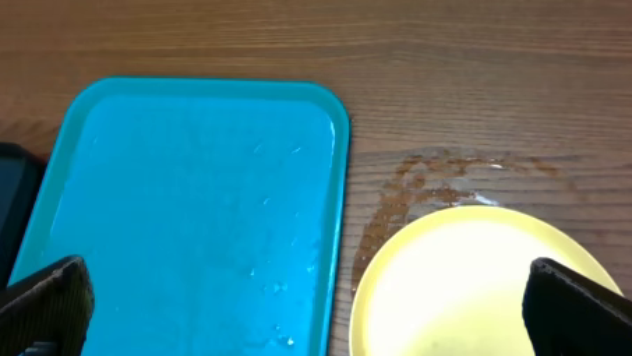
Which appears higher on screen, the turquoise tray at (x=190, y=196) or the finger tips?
In the image, the turquoise tray at (x=190, y=196) appears higher than the finger tips.

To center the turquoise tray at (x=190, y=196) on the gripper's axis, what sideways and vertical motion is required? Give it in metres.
Move the gripper 0.110 m to the left and 0.173 m down.

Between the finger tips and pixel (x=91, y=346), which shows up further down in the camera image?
Pixel (x=91, y=346) is further down in the camera image.

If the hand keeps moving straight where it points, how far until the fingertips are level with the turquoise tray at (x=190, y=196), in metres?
About 0.281 m.

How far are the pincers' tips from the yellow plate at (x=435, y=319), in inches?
Estimated at 10.9 in.

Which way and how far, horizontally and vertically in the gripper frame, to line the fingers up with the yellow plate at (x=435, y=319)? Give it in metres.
The sideways and vertical offset from the gripper's axis to the yellow plate at (x=435, y=319) is 0.094 m to the right and 0.201 m down.

